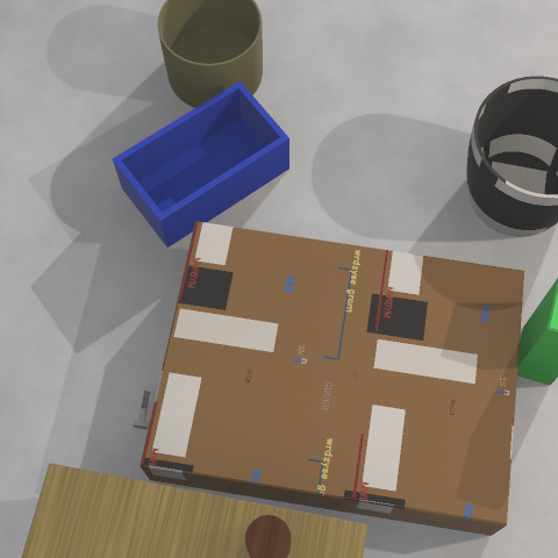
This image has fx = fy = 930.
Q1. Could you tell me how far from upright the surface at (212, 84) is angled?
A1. 0 degrees

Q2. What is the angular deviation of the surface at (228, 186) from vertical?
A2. 0 degrees

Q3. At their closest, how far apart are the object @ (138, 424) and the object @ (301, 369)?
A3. 0.2 inches

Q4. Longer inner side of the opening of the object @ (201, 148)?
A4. 2.7 inches

